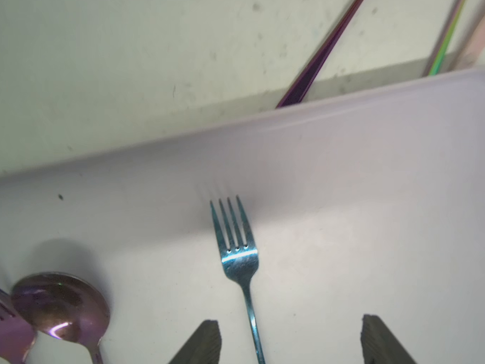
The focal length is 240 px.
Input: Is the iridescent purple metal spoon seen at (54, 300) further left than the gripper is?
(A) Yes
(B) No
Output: A
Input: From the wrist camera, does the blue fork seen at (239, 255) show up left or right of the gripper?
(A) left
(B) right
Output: A
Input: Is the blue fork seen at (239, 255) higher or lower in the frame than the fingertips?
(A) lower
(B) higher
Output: B
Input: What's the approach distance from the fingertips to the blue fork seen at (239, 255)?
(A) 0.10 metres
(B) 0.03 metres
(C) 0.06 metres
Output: C
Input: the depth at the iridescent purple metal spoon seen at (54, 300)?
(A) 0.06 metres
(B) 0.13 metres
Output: B
